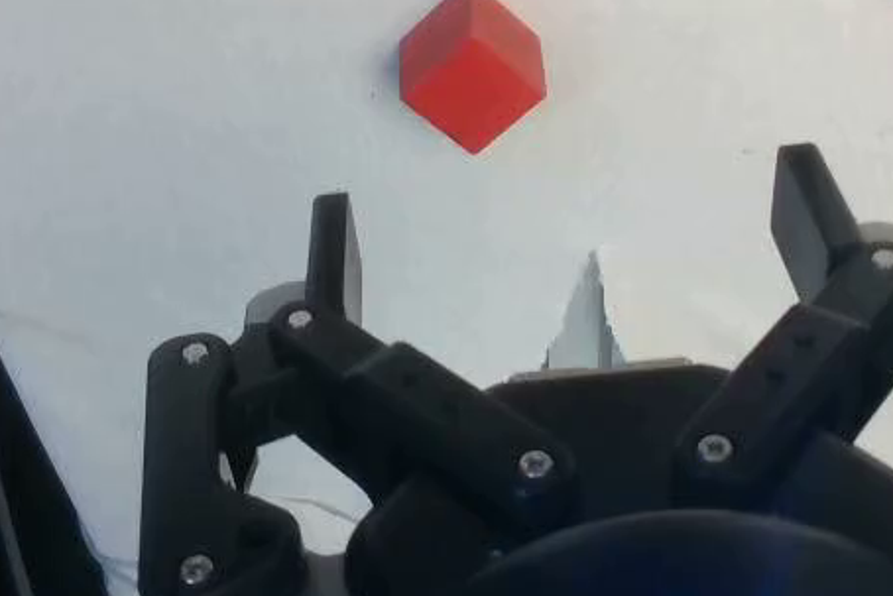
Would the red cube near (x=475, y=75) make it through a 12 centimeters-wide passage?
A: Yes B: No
A
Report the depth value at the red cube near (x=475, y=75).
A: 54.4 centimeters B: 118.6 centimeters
A
